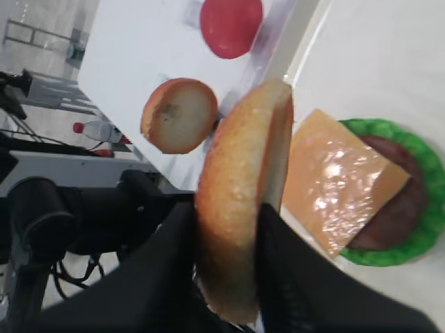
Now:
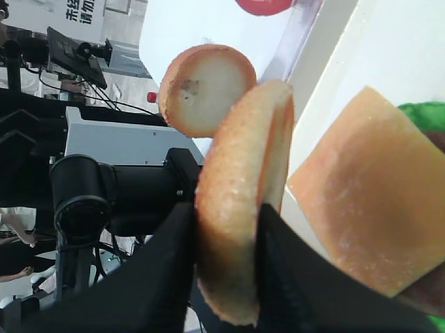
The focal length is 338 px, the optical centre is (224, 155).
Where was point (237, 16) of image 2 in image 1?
[193, 57]
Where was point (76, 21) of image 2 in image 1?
out of view
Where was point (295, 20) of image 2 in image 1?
[247, 63]
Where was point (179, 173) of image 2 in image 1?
[137, 191]
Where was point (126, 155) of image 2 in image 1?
hidden
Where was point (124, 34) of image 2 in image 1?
[27, 64]
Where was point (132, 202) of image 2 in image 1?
[96, 219]
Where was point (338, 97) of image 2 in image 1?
hidden
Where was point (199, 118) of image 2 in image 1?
[174, 136]
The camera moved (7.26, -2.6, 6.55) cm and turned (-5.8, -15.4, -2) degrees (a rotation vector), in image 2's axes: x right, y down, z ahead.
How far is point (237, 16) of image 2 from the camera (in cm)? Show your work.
In image 1: (193, 57)
Lens distortion: small
With the camera's turn undone = (193, 57) rotated by (5.8, 15.4, 2) degrees = (289, 17)
Shift in x = 289 - 237 = 52 px
Pixels from centre = 289 - 224 = 65 px
Depth = (focal length × move right - pixels from centre × move ahead) / shift = (338 × 7.26 - 65 × 6.55) / 52 = (2453.88 - 425.75) / 52 = 2028.13 / 52 = 39.0 cm
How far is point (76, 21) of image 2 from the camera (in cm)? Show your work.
In image 1: out of view, so can't triangulate
Estimated depth ≈ 246.2 cm
